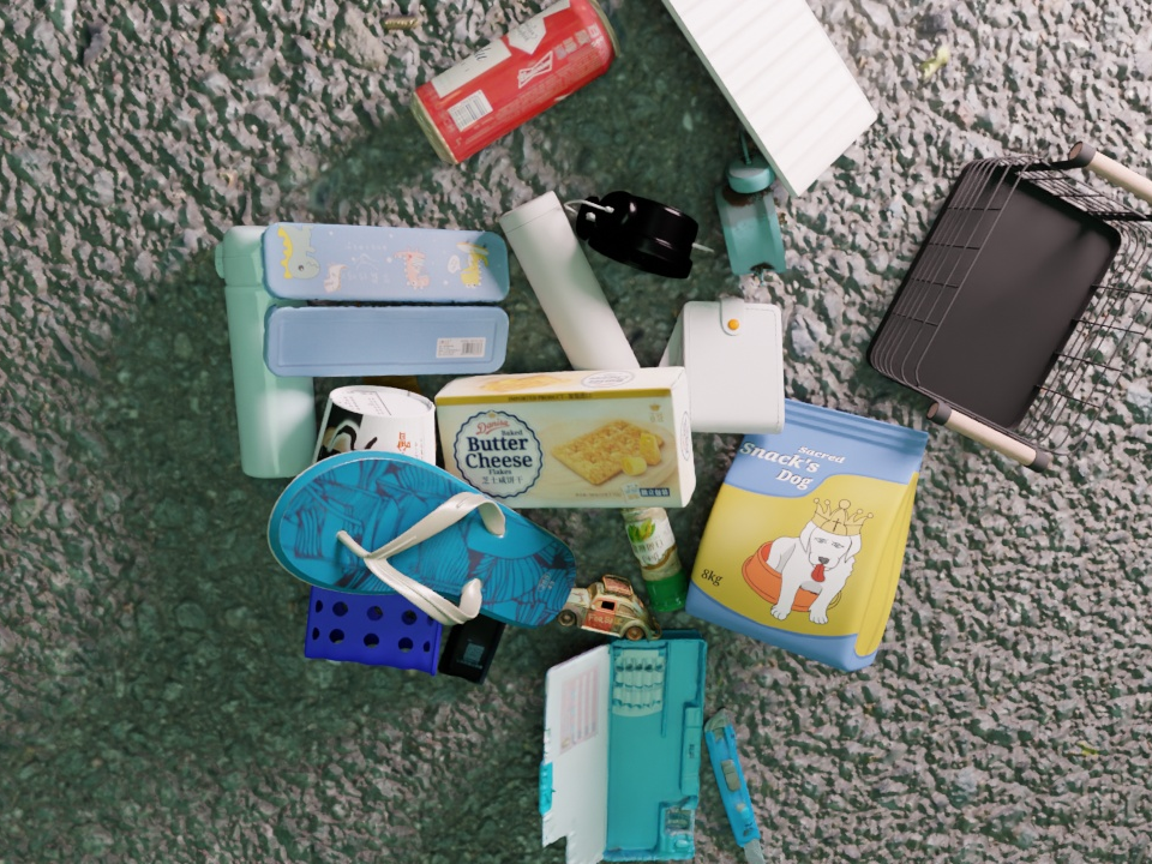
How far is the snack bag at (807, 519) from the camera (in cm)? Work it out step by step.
Opposite edges: (843, 412), (776, 646)
True size across the line of sight ≈ 20.9 cm
Size in the image = √((843 - 776)² + (646 - 412)²) = 243 px
Focal length ≈ 1100 px
Depth = focal length × true size / size in the image = 1100 × 20.9 / 243 = 94.6 cm
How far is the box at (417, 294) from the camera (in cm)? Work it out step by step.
Opposite edges: (263, 283), (508, 283)
True size across the line of sight ≈ 20.1 cm
Size in the image = 508 - 263 = 245 px
Depth = focal length × true size / size in the image = 1100 × 20.1 / 245 = 90.2 cm
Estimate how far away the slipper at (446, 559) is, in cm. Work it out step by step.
Opposite edges: (277, 499), (574, 578)
True size across the line of sight ≈ 24.5 cm
Size in the image = √((574 - 277)² + (578 - 499)²) = 307 px
Depth = focal length × true size / size in the image = 1100 × 24.5 / 307 = 87.8 cm
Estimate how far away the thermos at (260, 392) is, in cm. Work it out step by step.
Opposite edges: (251, 225), (284, 478)
True size across the line of sight ≈ 21.4 cm
Size in the image = √((284 - 251)² + (478 - 225)²) = 255 px
Depth = focal length × true size / size in the image = 1100 × 21.4 / 255 = 92.3 cm
